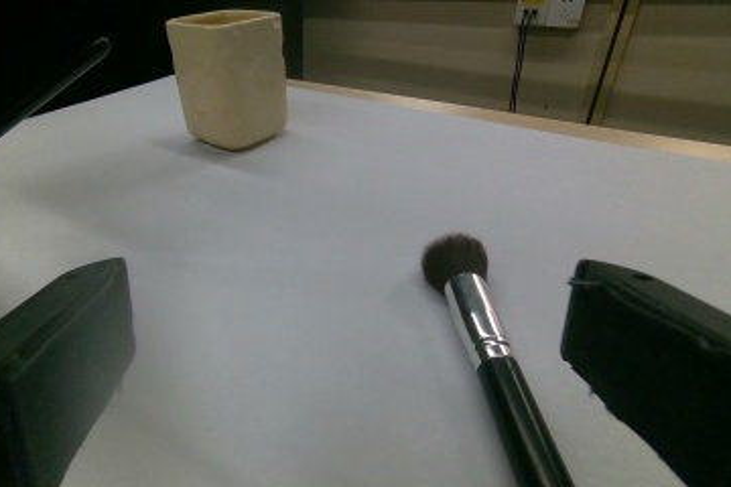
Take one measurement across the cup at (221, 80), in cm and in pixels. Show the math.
Real span ≈ 9.8 cm
Opposite edges: (177, 84), (285, 75)
Apparent span = √((285 − 177)² + (84 − 75)²) = 108 px
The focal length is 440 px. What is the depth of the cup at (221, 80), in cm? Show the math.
Distance from the camera = focal length × real span ÷ apparent span = 440 × 9.8 ÷ 108 = 39.9 cm
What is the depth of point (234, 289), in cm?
24.8
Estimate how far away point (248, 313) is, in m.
0.23
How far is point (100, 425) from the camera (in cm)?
18.1
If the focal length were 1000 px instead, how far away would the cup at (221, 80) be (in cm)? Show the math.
Distance from the camera = focal length × real span ÷ apparent span = 1000 × 9.8 ÷ 108 = 90.7 cm
